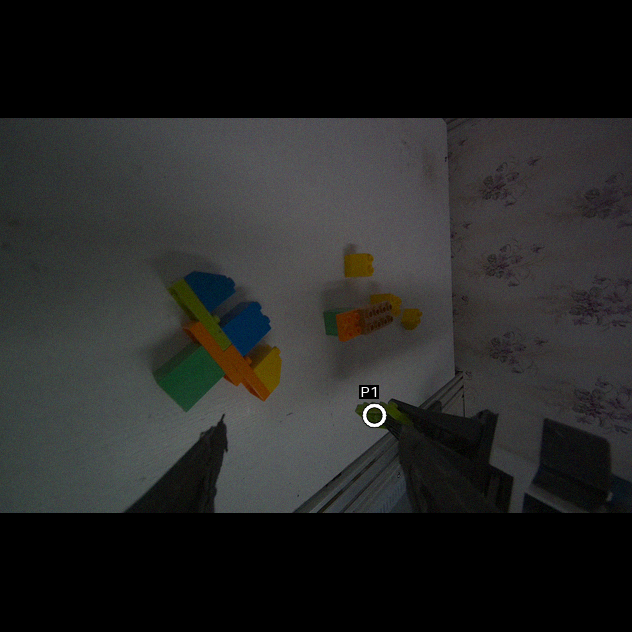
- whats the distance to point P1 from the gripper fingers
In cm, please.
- About 18.5 centimetres.
